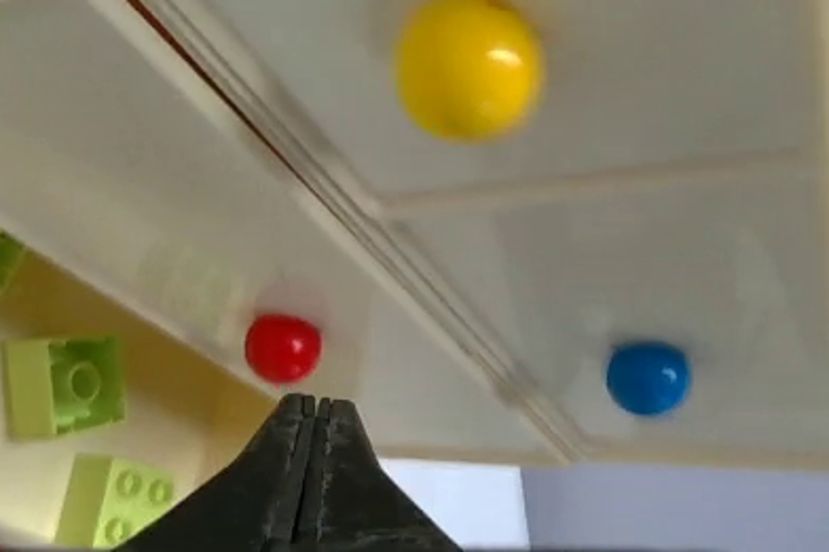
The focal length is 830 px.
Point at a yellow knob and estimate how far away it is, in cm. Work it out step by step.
Pixel: (468, 64)
Opposite edges: (394, 66), (544, 66)
Apparent size = 544 − 394 = 150 px
Physical size ≈ 1.9 cm
Depth = focal length × physical size ÷ apparent size = 830 × 1.9 ÷ 150 = 10.5 cm
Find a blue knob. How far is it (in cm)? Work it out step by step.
Pixel: (648, 377)
Opposite edges: (605, 379), (690, 379)
Apparent size = 690 − 605 = 85 px
Physical size ≈ 1.9 cm
Depth = focal length × physical size ÷ apparent size = 830 × 1.9 ÷ 85 = 18.6 cm
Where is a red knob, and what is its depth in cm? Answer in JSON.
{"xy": [282, 345], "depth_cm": 20.2}
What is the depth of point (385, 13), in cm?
10.9
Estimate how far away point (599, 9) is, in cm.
10.2
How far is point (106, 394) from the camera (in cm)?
28.0
